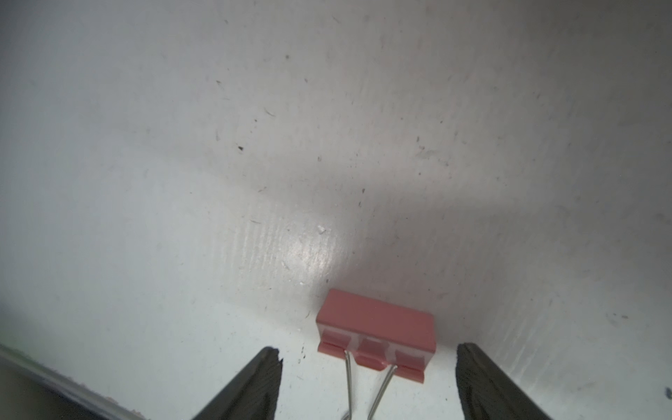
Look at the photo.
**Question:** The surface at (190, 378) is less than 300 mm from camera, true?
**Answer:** yes

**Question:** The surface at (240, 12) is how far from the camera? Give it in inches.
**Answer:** 3.9 in

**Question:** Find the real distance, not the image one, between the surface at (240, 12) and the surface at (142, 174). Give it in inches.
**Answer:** 3.5 in

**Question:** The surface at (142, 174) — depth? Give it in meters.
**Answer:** 0.121 m

